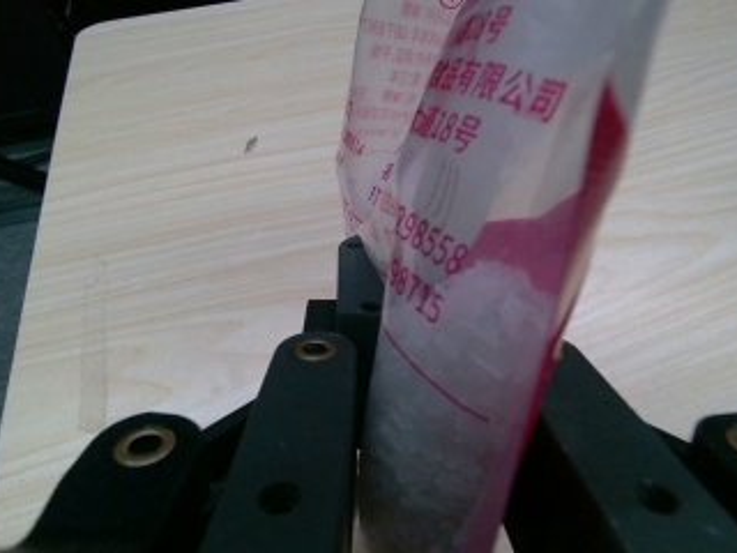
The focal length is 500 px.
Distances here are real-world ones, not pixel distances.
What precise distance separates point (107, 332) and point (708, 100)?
1.144ft

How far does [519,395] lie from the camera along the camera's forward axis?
56mm

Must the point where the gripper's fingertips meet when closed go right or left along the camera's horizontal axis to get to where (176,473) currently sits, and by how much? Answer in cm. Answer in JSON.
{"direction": "left", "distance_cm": 3.2}

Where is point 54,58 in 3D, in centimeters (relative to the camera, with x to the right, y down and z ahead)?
(-74.2, -51.4, 116.7)

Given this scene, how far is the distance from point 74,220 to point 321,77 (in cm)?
17.6

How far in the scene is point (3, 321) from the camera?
98.3 centimetres

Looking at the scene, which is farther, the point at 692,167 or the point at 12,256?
the point at 12,256

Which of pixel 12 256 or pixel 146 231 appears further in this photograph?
pixel 12 256

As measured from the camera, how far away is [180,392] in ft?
0.598

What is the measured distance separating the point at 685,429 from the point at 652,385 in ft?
0.056

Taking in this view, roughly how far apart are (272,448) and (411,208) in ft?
0.108

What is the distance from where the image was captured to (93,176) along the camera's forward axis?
10.54 inches

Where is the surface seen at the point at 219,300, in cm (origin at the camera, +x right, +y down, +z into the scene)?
(-6.2, 1.0, 21.0)

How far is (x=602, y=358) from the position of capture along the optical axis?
18.7cm

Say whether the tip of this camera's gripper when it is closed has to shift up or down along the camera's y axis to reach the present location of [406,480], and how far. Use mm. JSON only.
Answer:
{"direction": "down", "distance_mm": 25}

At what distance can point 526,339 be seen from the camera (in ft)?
0.177

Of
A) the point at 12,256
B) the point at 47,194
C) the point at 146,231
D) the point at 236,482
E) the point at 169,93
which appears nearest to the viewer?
the point at 236,482

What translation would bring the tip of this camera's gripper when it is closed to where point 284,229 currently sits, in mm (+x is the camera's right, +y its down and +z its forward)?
(-49, -24, 125)

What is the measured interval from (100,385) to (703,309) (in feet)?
0.776

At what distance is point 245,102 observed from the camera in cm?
31.2

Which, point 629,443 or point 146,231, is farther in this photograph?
point 146,231

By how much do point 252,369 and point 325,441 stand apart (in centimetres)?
13.4

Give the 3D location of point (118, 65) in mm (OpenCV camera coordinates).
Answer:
(-177, -149, 351)

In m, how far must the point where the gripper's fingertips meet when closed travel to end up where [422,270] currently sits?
0.052

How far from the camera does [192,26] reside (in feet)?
1.278

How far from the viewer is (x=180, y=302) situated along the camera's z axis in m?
0.210

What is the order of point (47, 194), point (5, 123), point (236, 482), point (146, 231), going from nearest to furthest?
point (236, 482) → point (146, 231) → point (47, 194) → point (5, 123)
